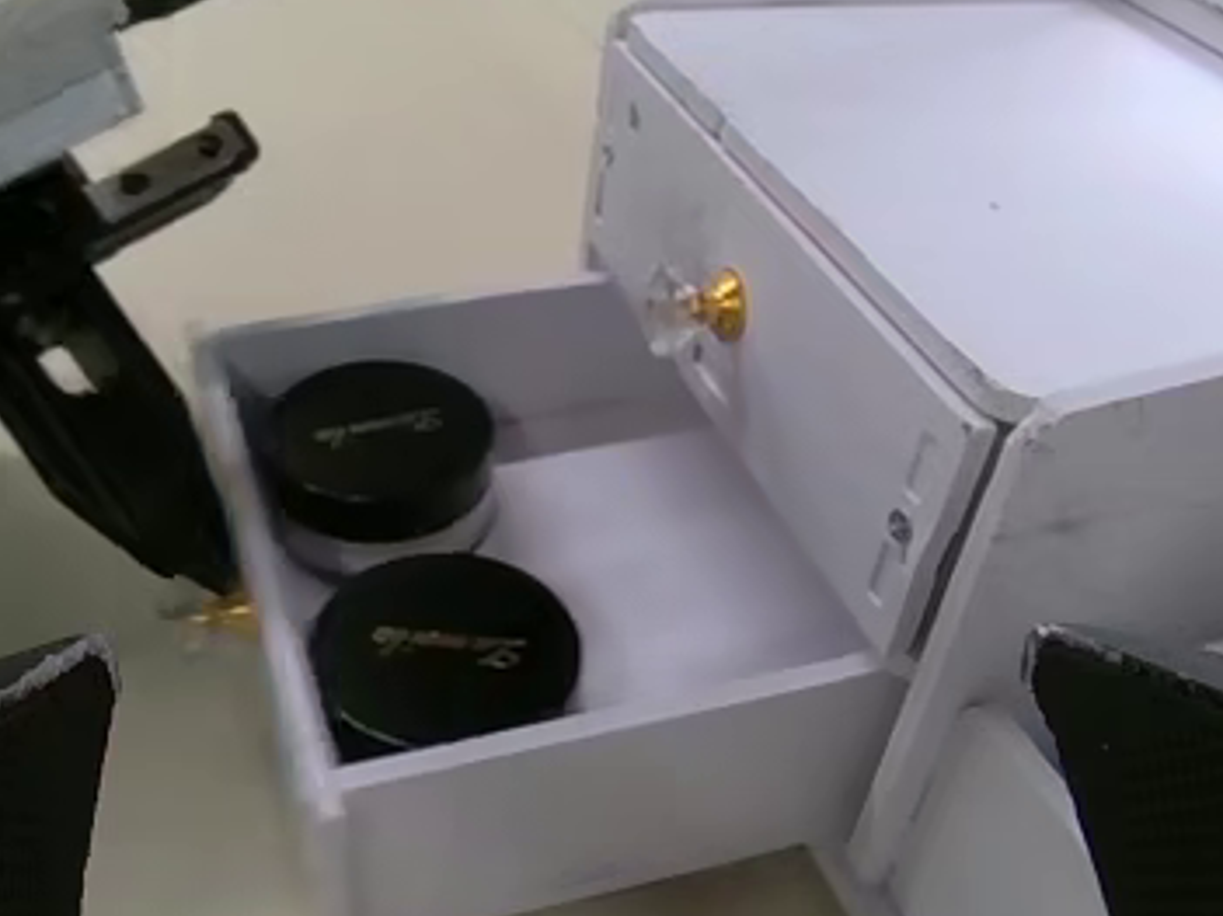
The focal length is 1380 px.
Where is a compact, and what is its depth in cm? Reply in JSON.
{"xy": [378, 444], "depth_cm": 30.9}
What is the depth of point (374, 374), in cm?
32.4
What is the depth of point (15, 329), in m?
0.28
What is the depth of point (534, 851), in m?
0.25
